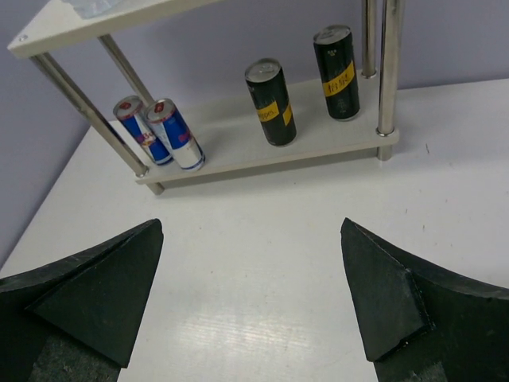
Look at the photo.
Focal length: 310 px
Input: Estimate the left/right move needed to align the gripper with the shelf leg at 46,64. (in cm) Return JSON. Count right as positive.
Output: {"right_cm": -29.0}
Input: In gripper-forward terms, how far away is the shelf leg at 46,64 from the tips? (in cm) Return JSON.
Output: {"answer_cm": 31.8}
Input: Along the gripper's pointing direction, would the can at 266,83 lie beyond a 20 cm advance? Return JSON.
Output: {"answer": true}
